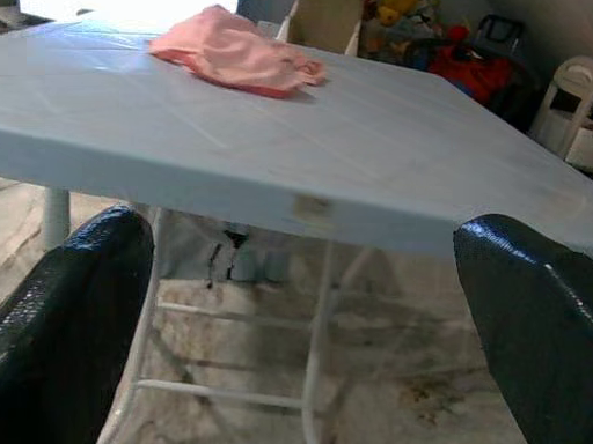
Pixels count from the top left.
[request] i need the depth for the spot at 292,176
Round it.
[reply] Approx. 14 inches.
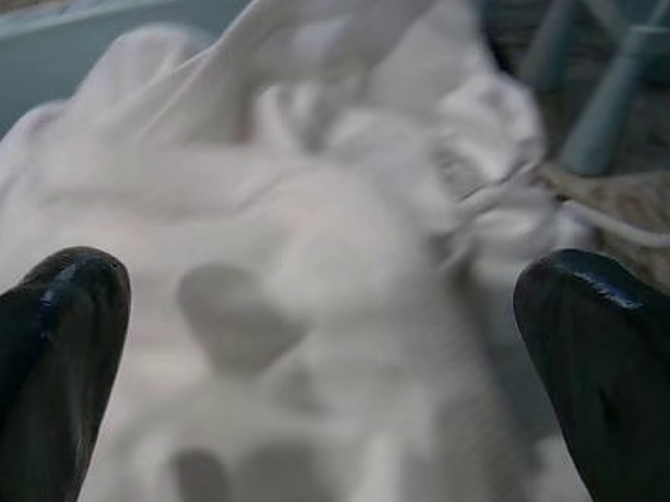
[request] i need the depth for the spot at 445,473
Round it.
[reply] Approx. 6 inches.
